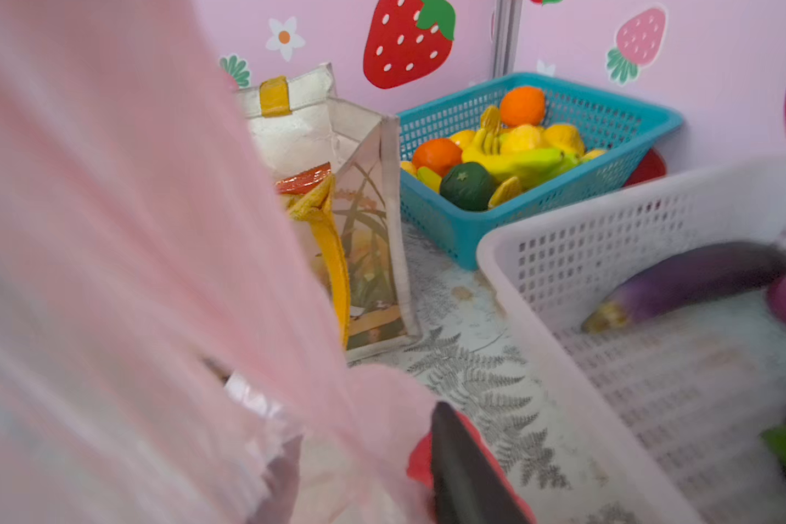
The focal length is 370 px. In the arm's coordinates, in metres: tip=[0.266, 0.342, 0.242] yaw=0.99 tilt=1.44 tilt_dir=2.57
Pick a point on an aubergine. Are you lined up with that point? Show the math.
Aubergine: pixel (712, 272)
Spot straight below the gripper: (352, 426)
Offset right in the picture ≈ 0.326 m
Offset up in the picture ≈ 0.203 m
Picture right, in the arm's axes = (cos(yaw), sin(yaw)) = (cos(0.99), sin(0.99)) = (0.549, 0.836)
Picture up, in the arm's axes = (-sin(yaw), cos(yaw)) = (-0.836, 0.549)
Move = offset right × picture right + offset up × picture up = 0.326 × (0.549, 0.836) + 0.203 × (-0.836, 0.549) = (0.009, 0.384) m
New position = tip + move = (0.266, 0.342) + (0.009, 0.384) = (0.275, 0.726) m
Length of the move = √(0.009² + 0.384²) = 0.384 m
Lined up (within 0.02 m)? 0.384 ≥ 0.02, so no
